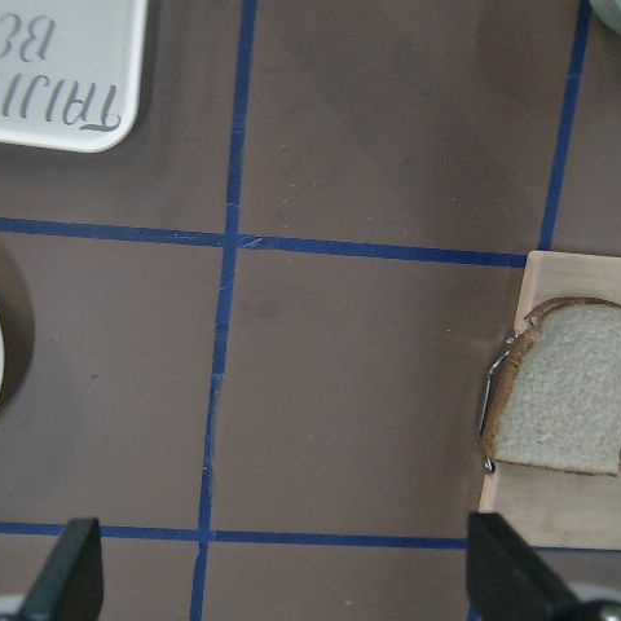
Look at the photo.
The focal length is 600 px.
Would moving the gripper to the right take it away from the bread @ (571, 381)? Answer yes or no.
No.
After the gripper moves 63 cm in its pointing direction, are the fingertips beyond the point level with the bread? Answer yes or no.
Yes.
